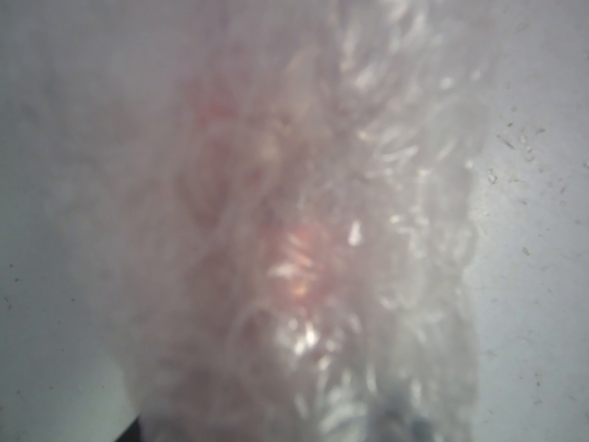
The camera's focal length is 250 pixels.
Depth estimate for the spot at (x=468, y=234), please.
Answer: Depth: 103 millimeters.
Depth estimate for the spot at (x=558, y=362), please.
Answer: Depth: 109 millimeters.
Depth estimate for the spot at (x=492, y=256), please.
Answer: Depth: 103 millimeters.
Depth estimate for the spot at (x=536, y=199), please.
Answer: Depth: 98 millimeters.
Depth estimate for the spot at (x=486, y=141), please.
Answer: Depth: 96 millimeters.
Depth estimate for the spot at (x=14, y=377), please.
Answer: Depth: 145 millimeters.
